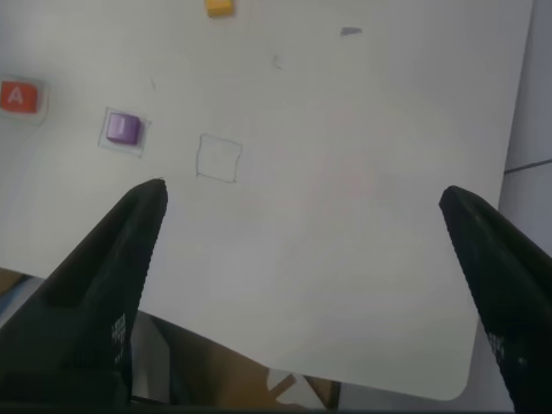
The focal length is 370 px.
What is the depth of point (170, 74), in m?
0.44
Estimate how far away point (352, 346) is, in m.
0.44
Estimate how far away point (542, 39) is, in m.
0.48
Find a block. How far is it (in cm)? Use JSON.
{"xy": [17, 98], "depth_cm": 39.7}
